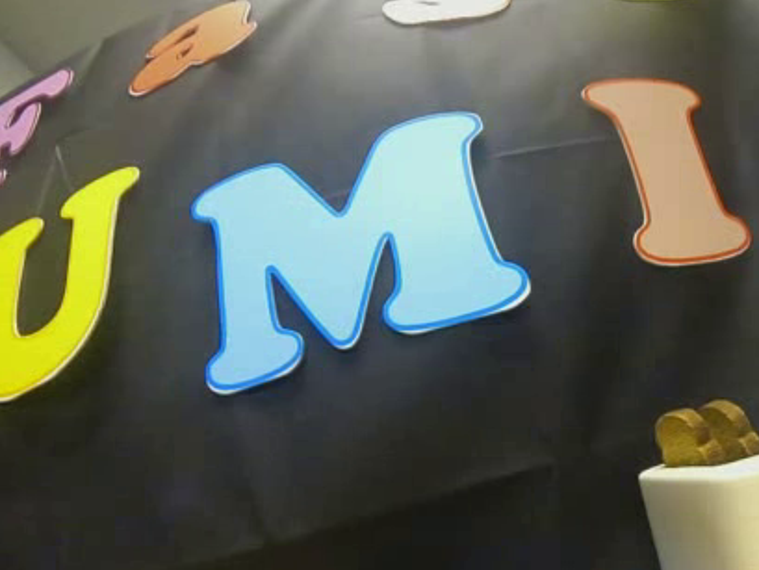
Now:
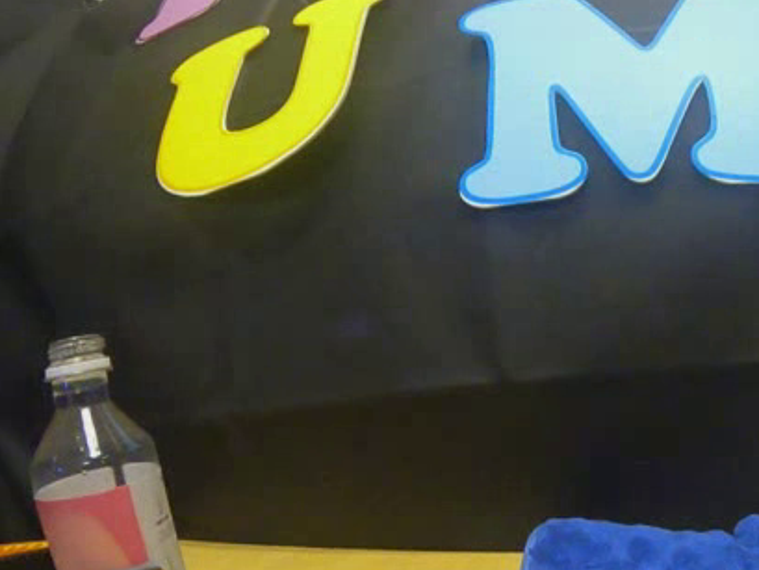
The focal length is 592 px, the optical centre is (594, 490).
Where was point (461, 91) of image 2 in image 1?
[198, 280]
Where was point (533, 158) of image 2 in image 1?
[259, 341]
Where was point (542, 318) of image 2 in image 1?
[290, 480]
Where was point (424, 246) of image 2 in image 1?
[188, 432]
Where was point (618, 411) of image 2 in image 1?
[368, 548]
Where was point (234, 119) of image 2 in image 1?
[23, 322]
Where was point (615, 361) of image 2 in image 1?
[355, 506]
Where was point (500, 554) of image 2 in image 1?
out of view
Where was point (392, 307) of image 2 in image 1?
[173, 488]
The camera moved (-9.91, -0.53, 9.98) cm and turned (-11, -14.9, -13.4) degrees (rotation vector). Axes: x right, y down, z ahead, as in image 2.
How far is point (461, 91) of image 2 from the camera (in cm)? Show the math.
In image 1: (198, 280)
Lens distortion: too large to triangulate
Depth by eye ≈ 48.4 cm
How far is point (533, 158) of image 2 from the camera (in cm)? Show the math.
In image 1: (259, 341)
Lens distortion: too large to triangulate
Depth by eye ≈ 49.5 cm
